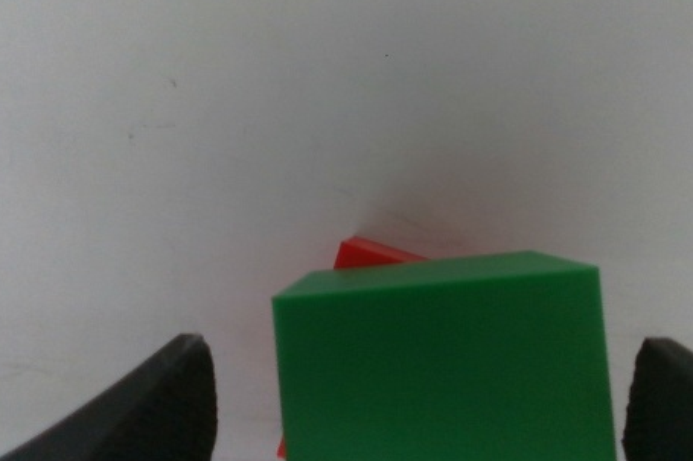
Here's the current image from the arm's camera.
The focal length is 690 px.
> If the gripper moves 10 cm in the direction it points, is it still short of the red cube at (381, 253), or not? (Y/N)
N
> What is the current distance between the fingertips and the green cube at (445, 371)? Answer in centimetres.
Something like 1.0 cm.
